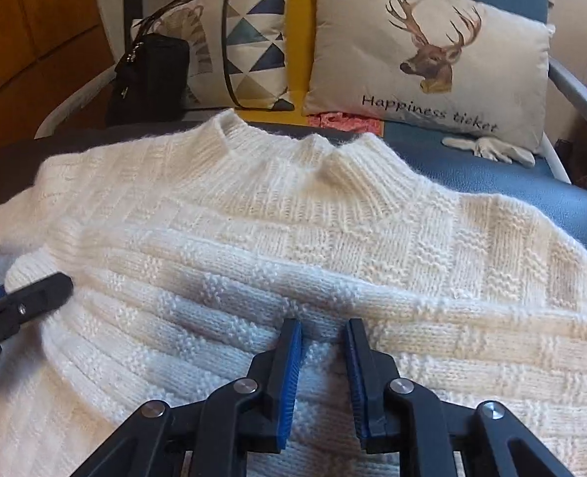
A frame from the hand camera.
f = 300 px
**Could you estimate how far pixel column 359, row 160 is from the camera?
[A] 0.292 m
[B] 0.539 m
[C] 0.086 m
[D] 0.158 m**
D

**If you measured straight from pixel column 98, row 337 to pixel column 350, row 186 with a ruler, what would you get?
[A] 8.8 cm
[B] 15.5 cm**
B

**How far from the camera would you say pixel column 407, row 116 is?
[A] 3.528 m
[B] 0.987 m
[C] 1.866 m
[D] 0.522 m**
D

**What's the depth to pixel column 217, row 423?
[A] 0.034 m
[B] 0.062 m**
B

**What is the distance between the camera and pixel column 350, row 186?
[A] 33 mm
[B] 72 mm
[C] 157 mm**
C

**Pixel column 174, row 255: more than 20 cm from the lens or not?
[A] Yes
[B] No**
B

